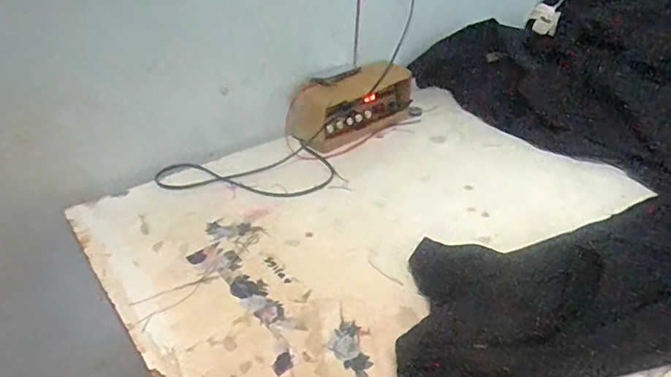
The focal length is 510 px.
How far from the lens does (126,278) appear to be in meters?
0.52

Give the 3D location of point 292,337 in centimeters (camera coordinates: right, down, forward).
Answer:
(-3.9, 13.4, 45.4)

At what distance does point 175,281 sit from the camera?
0.52 meters

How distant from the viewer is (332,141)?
2.377ft

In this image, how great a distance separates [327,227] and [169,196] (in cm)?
20.6

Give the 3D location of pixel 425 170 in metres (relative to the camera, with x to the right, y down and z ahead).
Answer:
(0.120, -0.024, 0.678)

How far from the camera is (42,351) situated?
669 mm

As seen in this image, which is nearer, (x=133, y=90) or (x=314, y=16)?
(x=133, y=90)

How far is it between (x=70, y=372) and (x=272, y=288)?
1.308ft

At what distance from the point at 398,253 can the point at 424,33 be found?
1.455 ft

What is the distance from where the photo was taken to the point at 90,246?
552 mm

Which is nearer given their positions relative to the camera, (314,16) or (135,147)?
(135,147)

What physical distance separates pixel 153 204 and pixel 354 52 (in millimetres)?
385

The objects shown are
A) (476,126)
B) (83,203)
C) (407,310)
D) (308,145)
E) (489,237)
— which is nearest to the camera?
(407,310)

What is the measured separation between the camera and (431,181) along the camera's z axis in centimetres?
65.8

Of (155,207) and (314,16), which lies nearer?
(155,207)

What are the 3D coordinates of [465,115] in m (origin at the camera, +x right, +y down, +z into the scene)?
(0.211, -0.118, 0.817)

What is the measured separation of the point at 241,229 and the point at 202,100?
0.19 m

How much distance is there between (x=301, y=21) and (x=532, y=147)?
383 millimetres

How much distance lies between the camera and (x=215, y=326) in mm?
461

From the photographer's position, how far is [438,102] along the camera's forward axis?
85.0cm

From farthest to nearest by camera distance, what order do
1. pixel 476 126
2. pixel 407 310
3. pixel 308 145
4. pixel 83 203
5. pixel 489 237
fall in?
pixel 476 126 > pixel 308 145 > pixel 83 203 > pixel 489 237 > pixel 407 310

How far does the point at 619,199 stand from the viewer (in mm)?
612
